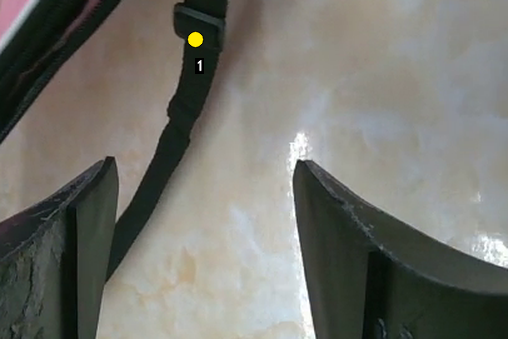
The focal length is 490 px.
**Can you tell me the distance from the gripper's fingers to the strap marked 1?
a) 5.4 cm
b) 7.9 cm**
b) 7.9 cm

